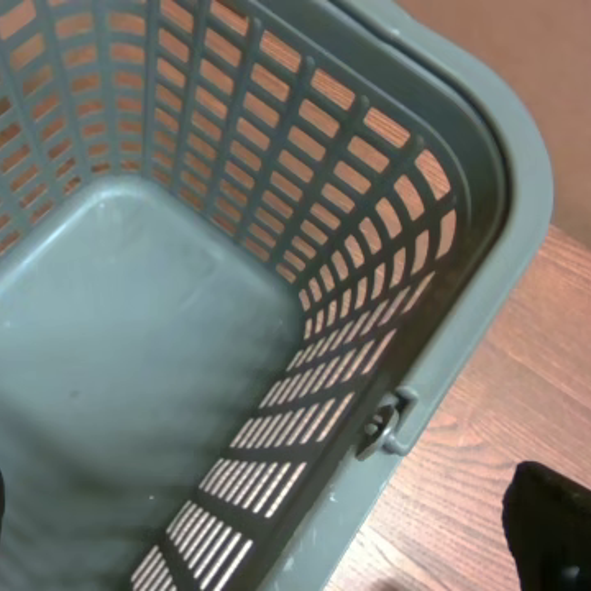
Prompt: In this picture, how far from the camera is the grey basket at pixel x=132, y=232?
1) 163 centimeters
2) 46 centimeters
3) 107 centimeters
4) 70 centimeters
Response: 2

Prompt: is the grey basket more right than the gripper fingers
1) No
2) Yes
Response: 1

